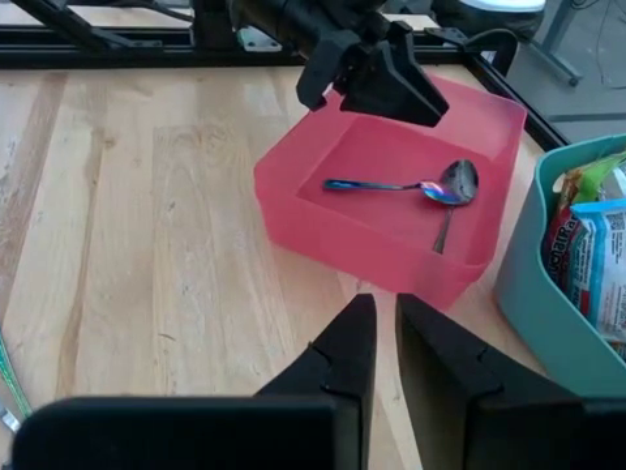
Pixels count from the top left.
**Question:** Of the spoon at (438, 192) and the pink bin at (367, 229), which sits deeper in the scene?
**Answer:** spoon

